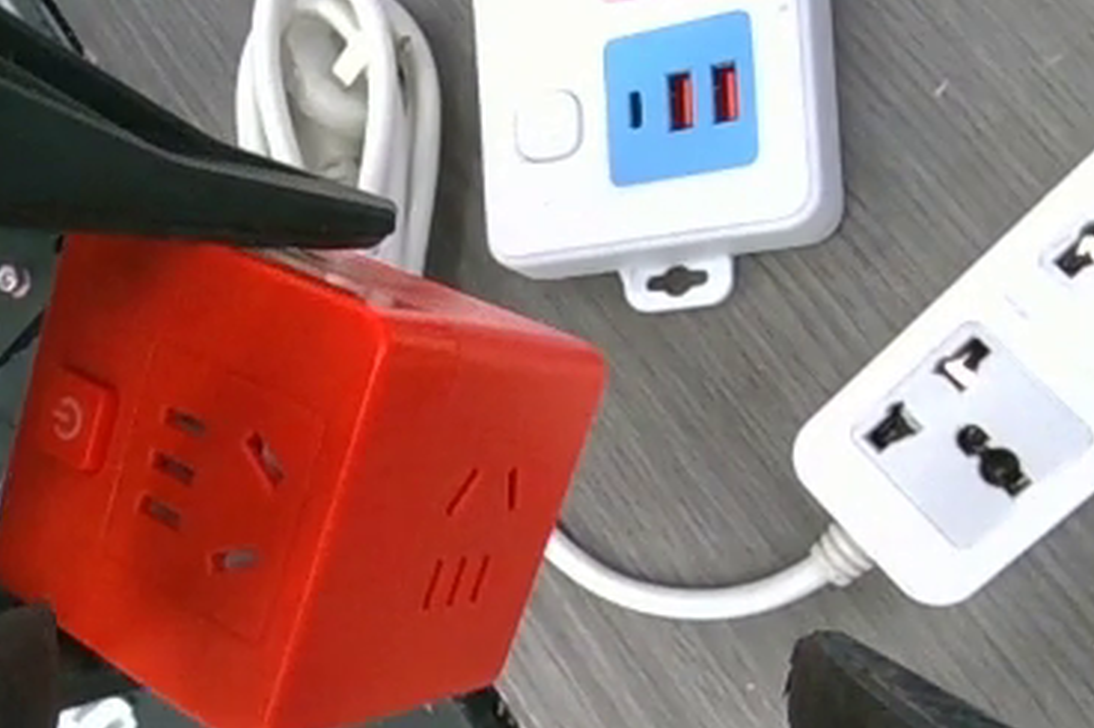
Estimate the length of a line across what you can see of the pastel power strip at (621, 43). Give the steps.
Actual span ~ 8.0 cm
Edges: (479, 52), (829, 31)
Span in the image = sqrt((829 - 479)**2 + (52 - 31)**2) = 351 px
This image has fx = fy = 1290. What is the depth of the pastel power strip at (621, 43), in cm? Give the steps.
Distance from the camera = focal length * actual span / span in the image = 1290 * 8.0 / 351 = 29.4 cm
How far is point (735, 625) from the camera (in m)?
0.313
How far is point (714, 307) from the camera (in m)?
0.312
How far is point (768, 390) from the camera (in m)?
0.307
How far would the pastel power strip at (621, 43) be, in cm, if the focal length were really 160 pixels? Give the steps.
Distance from the camera = focal length * actual span / span in the image = 160 * 8.0 / 351 = 3.6 cm
